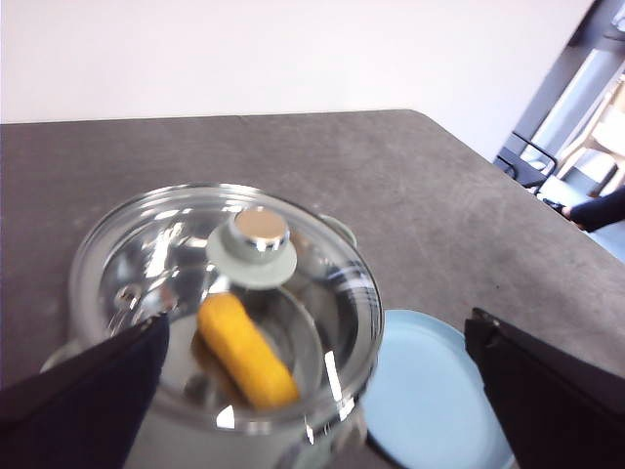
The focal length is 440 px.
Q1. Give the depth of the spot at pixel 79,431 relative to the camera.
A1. 6.8 cm

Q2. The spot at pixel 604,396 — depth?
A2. 6.7 cm

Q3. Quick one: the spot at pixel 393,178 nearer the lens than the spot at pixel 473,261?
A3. no

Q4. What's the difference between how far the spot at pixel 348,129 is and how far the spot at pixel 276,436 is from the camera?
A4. 68.0 cm

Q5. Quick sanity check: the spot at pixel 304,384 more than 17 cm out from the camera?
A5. yes

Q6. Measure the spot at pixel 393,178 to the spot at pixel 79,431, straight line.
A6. 82.0 cm

